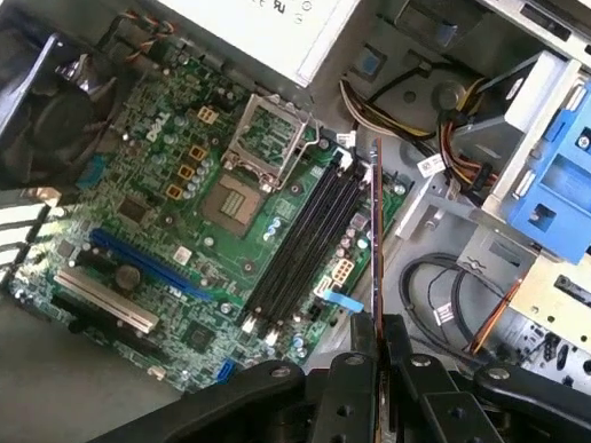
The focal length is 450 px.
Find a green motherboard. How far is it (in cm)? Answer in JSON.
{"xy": [204, 218], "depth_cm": 36.7}
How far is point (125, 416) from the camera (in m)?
0.323
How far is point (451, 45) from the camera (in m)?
0.225
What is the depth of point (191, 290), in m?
0.355
